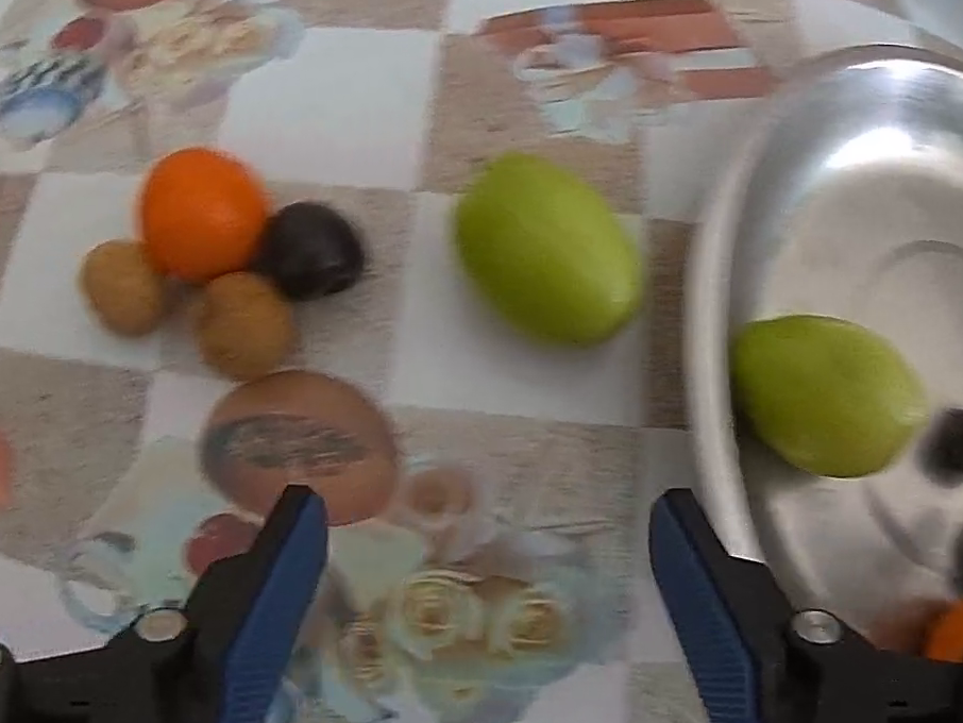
Prompt: If you covered the half of the photo that doesn't show the part of the metal bowl near (x=897, y=197), which half would stay visible, left or right?
Response: right

Prompt: If the arm must stay on the far side of the green fruit near (x=550, y=254) from the orange near (x=201, y=202), which side of the green fruit near (x=550, y=254) should it be on, left or right?
Response: right

Prompt: If the photo were mistakenly rotated 180 degrees and then flipped left-to-right, which side of centre would the orange near (x=201, y=202) be on, left or right?
Response: left

